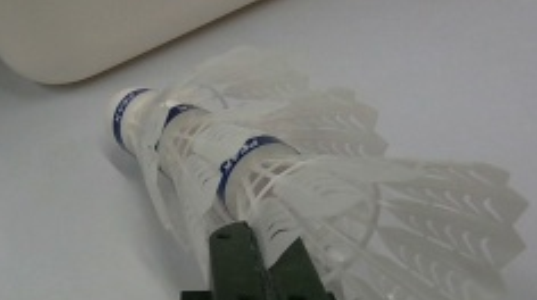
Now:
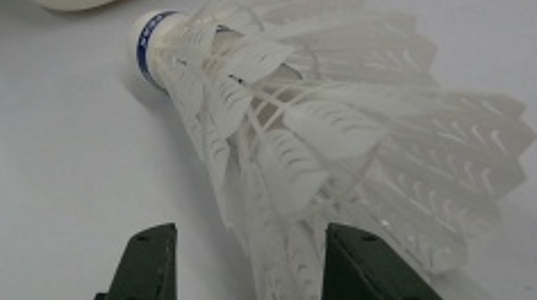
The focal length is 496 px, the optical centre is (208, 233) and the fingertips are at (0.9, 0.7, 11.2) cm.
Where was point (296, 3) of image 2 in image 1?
[251, 80]
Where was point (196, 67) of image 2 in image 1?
[168, 139]
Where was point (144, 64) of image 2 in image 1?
[120, 138]
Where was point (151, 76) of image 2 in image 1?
[127, 148]
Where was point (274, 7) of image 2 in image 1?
[231, 84]
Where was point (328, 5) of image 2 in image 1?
[279, 82]
